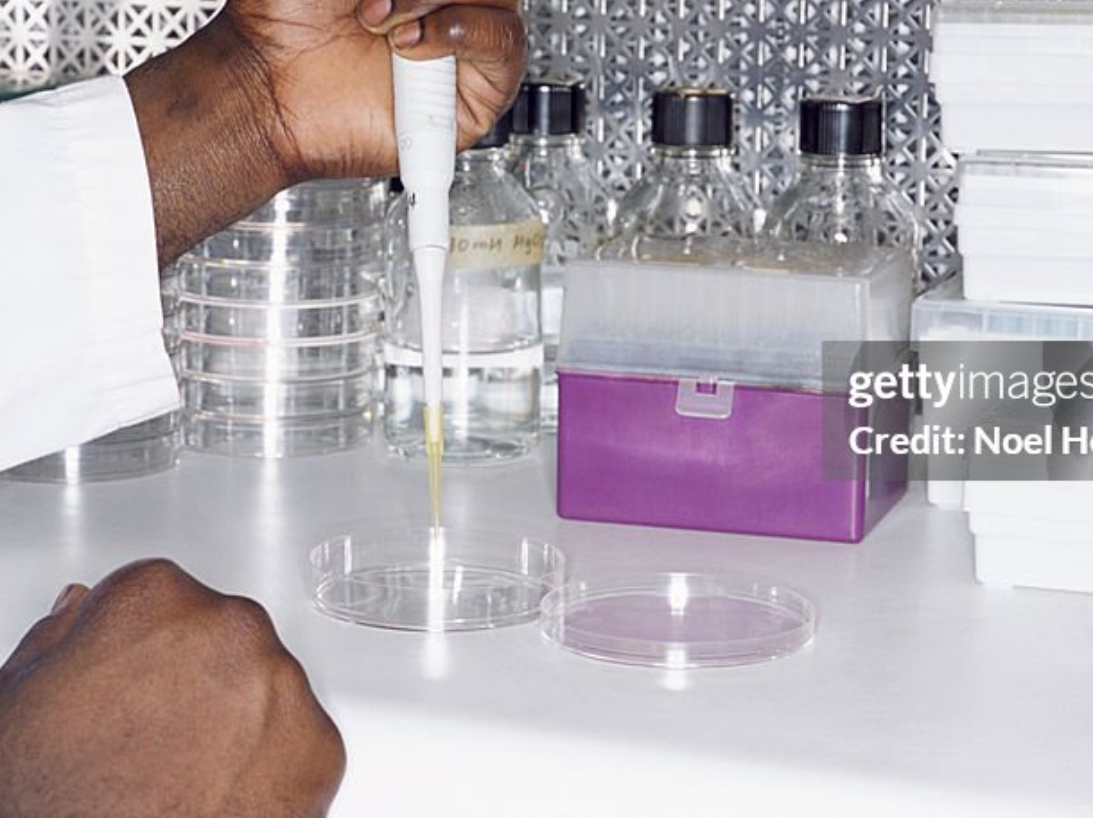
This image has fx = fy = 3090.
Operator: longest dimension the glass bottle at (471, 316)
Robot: Approx. 15 centimetres.
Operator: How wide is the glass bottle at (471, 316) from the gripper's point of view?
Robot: Approx. 6 centimetres.
